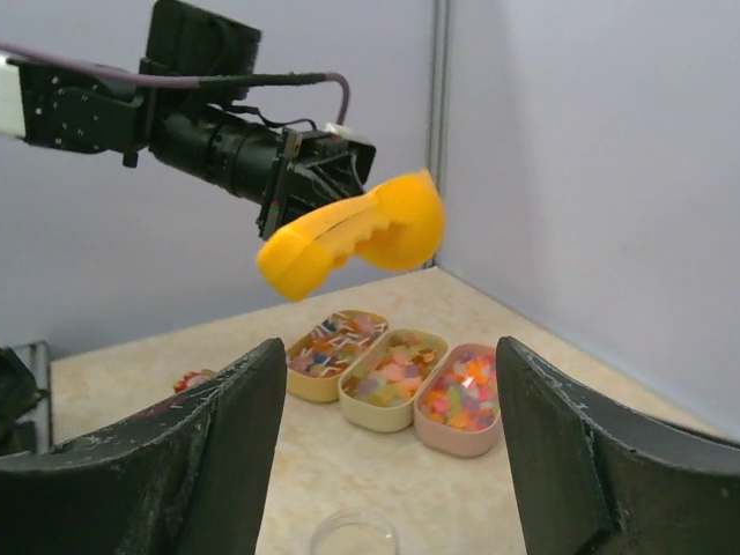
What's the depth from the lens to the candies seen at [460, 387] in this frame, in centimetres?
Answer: roughly 64.6 centimetres
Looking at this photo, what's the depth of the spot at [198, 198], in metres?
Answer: roughly 0.839 metres
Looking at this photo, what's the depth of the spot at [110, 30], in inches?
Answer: roughly 27.6 inches
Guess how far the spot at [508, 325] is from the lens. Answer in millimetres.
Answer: roughly 843 millimetres
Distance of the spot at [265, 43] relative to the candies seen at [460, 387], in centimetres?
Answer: roughly 60.8 centimetres
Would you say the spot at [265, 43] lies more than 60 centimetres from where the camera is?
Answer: yes
